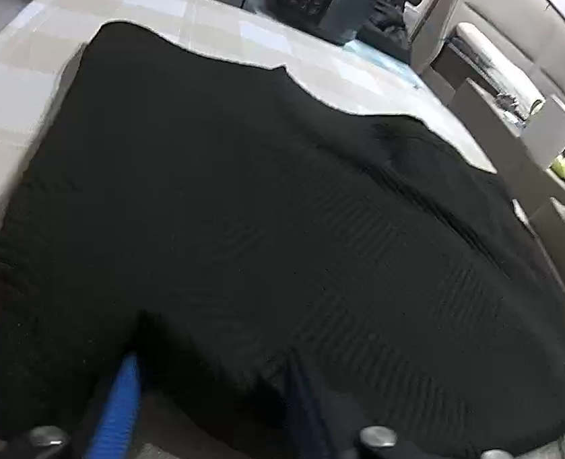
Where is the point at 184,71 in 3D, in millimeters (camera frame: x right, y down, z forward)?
(-79, -136, 331)

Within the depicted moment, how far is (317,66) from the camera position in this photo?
0.611 meters

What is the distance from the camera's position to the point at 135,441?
15.6 cm

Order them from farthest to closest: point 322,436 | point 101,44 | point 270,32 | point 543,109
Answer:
point 543,109 > point 270,32 > point 101,44 > point 322,436

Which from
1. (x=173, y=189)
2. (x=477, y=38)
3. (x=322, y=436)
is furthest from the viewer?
(x=477, y=38)

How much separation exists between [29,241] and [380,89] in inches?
25.73

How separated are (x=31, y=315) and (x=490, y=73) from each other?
2835 millimetres

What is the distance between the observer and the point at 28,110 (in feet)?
0.836

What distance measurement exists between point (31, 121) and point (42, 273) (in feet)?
0.519

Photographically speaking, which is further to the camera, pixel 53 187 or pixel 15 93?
pixel 15 93

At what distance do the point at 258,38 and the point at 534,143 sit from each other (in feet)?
2.156

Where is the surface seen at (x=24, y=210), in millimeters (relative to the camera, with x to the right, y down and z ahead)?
(-118, -10, 167)

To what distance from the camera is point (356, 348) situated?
212 millimetres

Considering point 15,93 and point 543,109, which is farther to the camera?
point 543,109

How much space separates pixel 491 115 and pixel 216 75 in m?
0.879

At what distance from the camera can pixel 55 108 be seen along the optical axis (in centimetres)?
26.9

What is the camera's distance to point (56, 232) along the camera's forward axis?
16.7cm

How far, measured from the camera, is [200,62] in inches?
14.05

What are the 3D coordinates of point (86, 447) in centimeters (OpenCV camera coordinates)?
(-3.8, 4.4, 6.8)

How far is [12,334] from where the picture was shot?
0.418 feet

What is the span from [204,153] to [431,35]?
9.510ft

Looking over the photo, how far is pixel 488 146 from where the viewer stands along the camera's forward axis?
3.119ft

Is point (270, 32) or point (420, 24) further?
point (420, 24)
